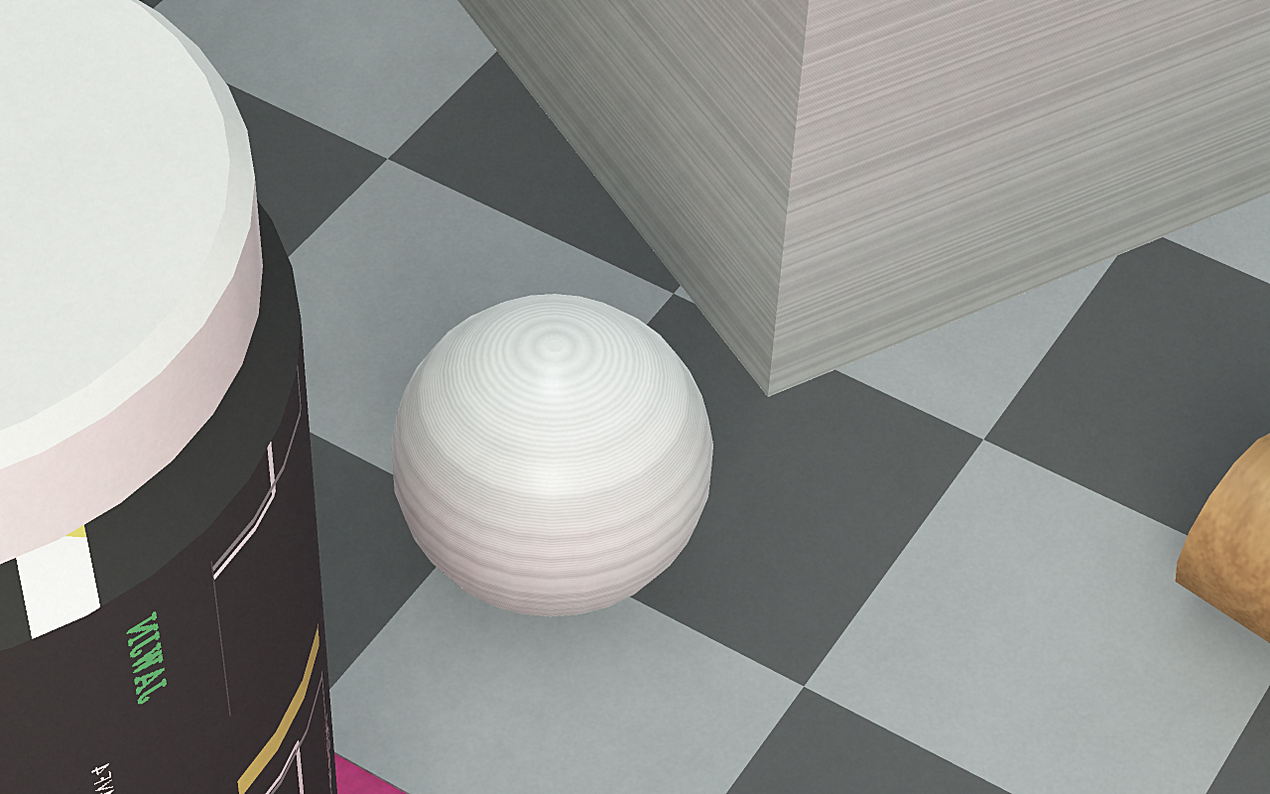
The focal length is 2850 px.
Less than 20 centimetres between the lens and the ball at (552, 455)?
no
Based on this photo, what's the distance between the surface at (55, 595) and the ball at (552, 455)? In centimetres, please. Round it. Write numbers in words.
thirteen centimetres
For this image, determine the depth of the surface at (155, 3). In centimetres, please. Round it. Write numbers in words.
forty-seven centimetres
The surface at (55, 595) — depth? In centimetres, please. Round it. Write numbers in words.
twenty-four centimetres
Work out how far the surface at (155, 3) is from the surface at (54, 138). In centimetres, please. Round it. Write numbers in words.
twenty-three centimetres
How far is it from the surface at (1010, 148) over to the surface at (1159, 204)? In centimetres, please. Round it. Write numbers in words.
four centimetres
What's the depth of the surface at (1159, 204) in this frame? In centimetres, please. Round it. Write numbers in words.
forty-four centimetres
